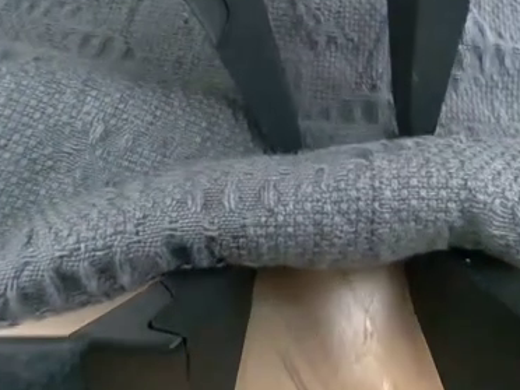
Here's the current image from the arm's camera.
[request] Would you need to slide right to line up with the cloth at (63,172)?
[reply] no
